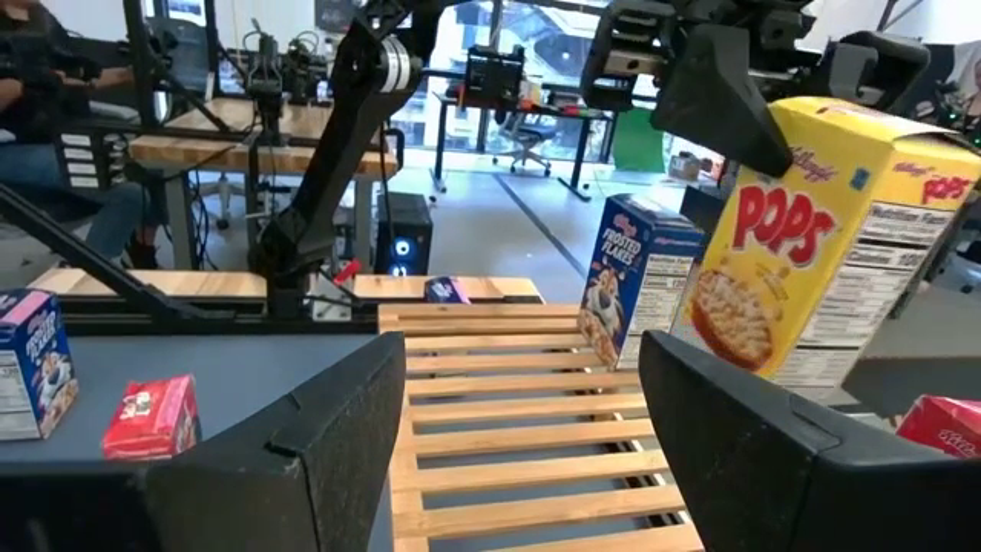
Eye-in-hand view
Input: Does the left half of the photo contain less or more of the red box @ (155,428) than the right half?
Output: more
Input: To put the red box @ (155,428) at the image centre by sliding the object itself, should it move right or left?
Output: right
